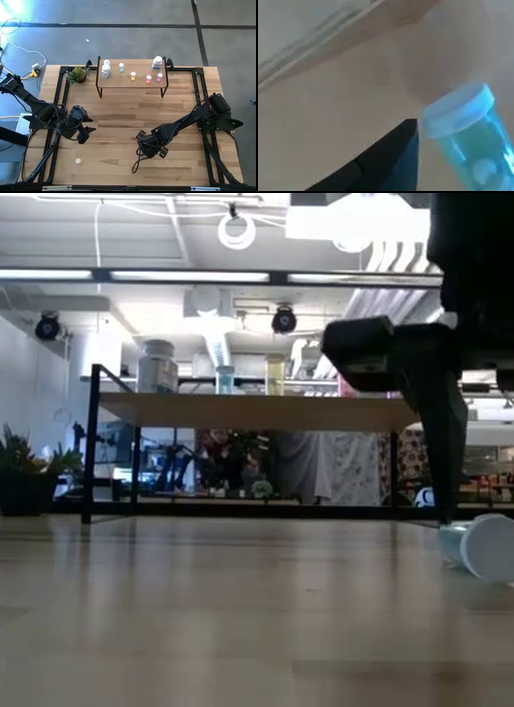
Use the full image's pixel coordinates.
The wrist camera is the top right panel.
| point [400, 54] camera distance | 12.2 centimeters |
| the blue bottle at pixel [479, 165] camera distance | 11.8 centimeters |
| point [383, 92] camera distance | 12.4 centimeters |
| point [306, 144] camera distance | 12.9 centimeters |
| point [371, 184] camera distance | 6.5 centimeters |
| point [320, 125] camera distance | 12.7 centimeters |
